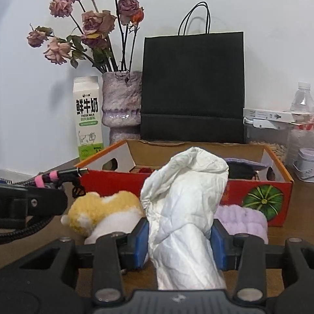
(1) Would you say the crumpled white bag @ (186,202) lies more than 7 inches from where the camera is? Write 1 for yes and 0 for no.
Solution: 0
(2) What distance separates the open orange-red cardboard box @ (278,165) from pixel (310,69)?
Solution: The distance is about 13.7 inches.
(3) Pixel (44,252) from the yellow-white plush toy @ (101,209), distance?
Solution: Around 8.1 inches.
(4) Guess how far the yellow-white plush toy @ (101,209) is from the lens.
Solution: Close to 11.1 inches.
